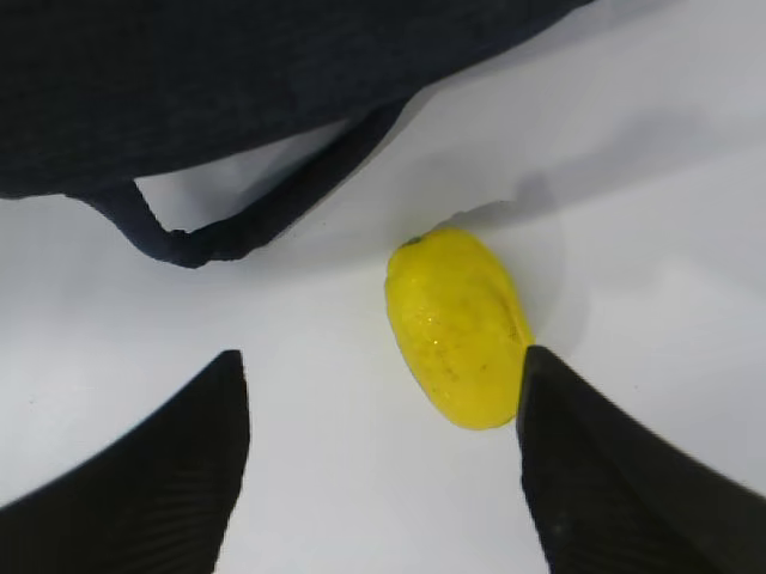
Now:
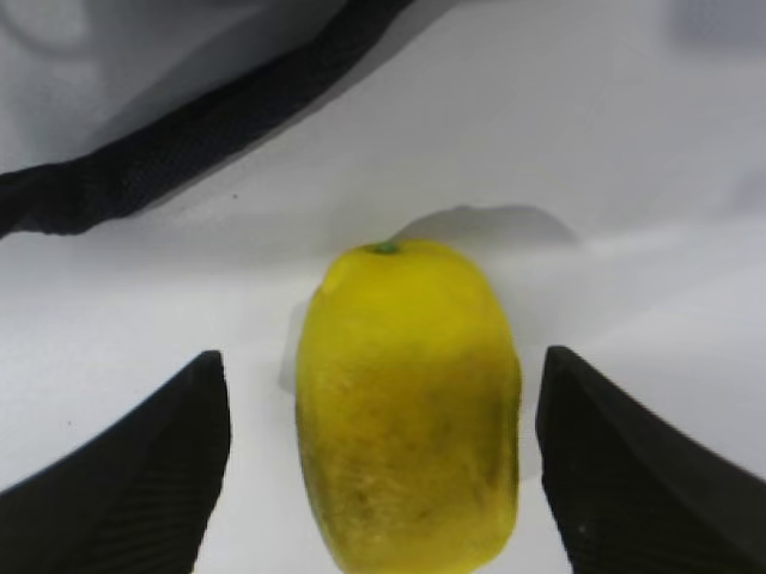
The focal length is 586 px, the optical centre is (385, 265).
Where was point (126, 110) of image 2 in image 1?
[257, 183]
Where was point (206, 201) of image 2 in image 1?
[308, 229]
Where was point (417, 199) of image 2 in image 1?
[434, 207]
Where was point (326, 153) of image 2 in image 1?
[375, 189]
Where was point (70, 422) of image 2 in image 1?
hidden
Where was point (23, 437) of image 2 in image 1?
hidden
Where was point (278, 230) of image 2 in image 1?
[353, 239]
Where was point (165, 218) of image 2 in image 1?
[286, 243]
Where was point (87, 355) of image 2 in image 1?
[250, 335]
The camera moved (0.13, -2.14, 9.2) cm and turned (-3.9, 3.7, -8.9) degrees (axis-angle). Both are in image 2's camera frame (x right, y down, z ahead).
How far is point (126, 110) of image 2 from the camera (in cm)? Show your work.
Same point in image 1: (257, 183)
Lens distortion: small
With the camera's turn undone = (257, 183) rotated by (3.9, -3.7, 8.9) degrees = (233, 118)
Shift in x = 233 - 126 = 107 px
Pixels from centre = 233 - 385 = -152 px
Depth = (focal length * move right - pixels from centre * move ahead) / shift = (586 * 0.13 - (-152) * 9.2) / 107 = (76.18 - (-1398.4)) / 107 = 1474.58 / 107 = 13.8 cm
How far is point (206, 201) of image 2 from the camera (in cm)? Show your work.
Same point in image 1: (308, 229)
Lens distortion: small
With the camera's turn undone = (308, 229) rotated by (3.9, -3.7, 8.9) degrees = (278, 174)
Shift in x = 278 - 206 = 72 px
Pixels from centre = 278 - 385 = -107 px
Depth = (focal length * move right - pixels from centre * move ahead) / shift = (586 * 0.13 - (-107) * 9.2) / 72 = (76.18 - (-984.4)) / 72 = 1060.58 / 72 = 14.7 cm
